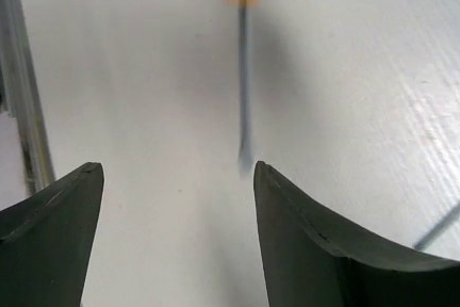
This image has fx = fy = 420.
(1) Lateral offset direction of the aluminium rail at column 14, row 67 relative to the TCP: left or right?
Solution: left
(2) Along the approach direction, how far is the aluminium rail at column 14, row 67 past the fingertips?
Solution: 30.0 centimeters
